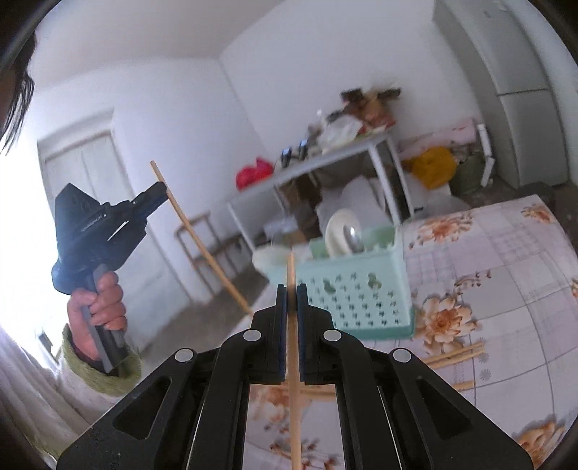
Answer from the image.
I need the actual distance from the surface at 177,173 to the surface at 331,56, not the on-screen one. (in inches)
Around 73.2 in
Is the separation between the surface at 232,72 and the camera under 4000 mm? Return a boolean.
True
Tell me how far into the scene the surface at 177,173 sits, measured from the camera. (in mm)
Around 1748 mm
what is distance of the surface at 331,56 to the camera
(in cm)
Around 162.1 cm
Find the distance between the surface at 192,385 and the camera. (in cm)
Around 5.5 cm
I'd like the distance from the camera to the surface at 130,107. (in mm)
Around 1344 mm
